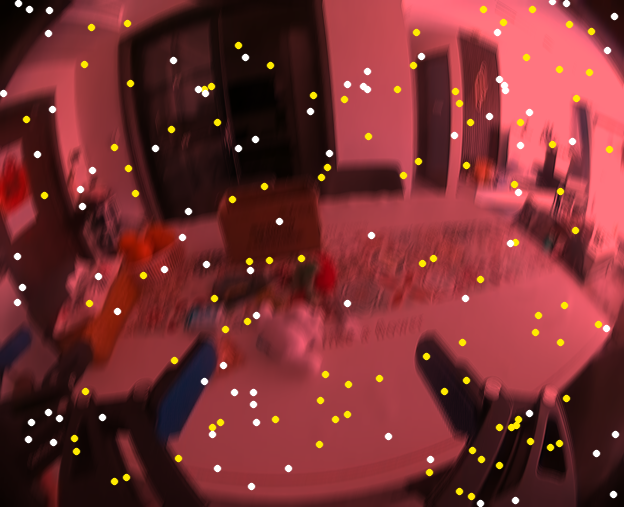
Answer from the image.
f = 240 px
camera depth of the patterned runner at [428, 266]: 52.4 centimeters
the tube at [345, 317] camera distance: 40.4 centimeters
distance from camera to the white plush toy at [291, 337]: 34.3 centimeters
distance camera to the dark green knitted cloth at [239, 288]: 46.8 centimeters
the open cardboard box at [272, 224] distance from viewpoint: 53.5 centimeters
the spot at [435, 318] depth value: 40.0 centimeters
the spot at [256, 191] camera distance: 62.4 centimeters
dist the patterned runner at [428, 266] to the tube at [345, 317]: 26.3 centimeters
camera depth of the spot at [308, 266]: 46.1 centimeters
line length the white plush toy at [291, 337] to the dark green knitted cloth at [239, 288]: 18.2 centimeters
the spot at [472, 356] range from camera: 32.0 centimeters
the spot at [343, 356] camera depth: 36.0 centimeters
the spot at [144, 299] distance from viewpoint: 51.1 centimeters
